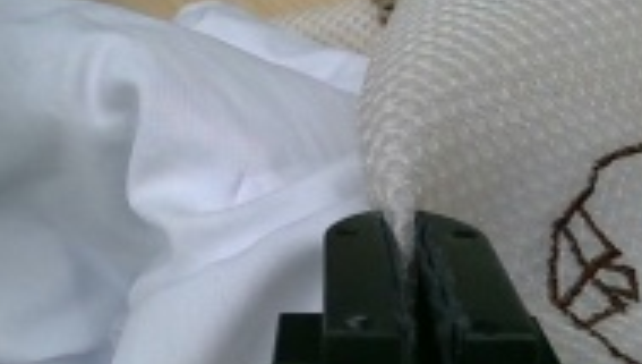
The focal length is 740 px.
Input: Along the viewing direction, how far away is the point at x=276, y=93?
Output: Roughly 16.4cm
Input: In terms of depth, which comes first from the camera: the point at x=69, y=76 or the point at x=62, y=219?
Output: The point at x=69, y=76
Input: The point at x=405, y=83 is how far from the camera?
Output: Roughly 13.6cm
